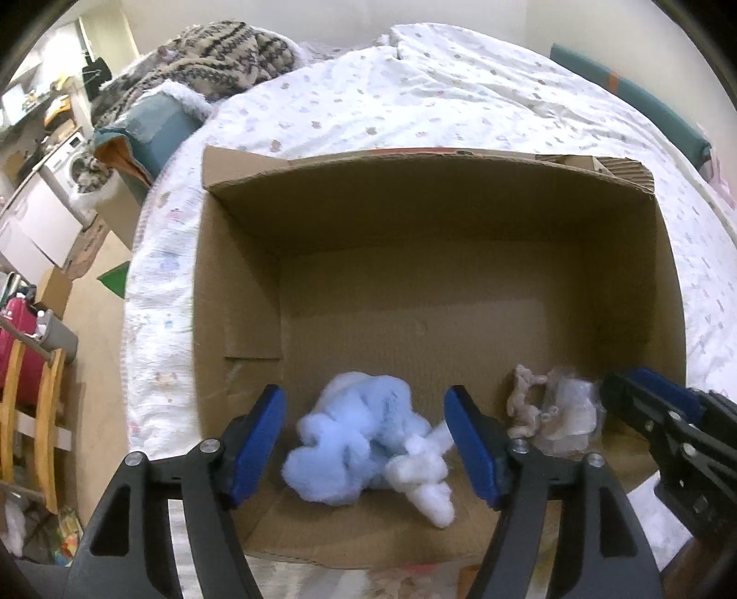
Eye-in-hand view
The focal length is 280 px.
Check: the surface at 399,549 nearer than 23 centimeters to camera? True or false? True.
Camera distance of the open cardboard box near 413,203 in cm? 14.9 centimeters.
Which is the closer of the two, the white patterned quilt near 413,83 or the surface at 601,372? The surface at 601,372.
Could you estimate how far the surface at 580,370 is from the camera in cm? 18.6 centimeters.
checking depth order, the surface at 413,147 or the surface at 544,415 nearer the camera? The surface at 544,415.
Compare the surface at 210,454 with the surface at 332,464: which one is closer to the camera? The surface at 210,454.
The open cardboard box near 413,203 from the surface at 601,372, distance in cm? 21.5 centimeters.
